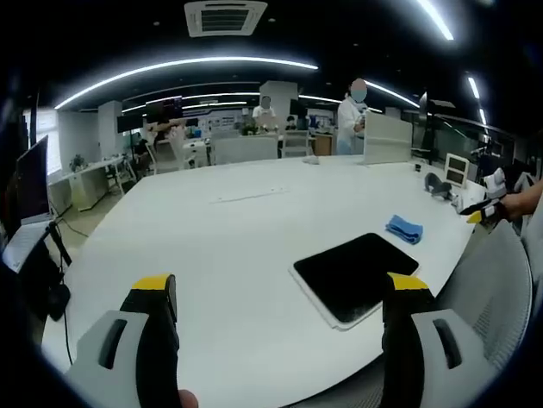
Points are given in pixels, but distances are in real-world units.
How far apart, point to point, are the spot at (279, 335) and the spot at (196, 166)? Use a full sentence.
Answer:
The spot at (279, 335) and the spot at (196, 166) are 227 centimeters apart.
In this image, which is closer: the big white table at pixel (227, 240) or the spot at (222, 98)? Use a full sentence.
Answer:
Checking the big white table at pixel (227, 240) against the spot at (222, 98), the one with less depth is the big white table at pixel (227, 240).
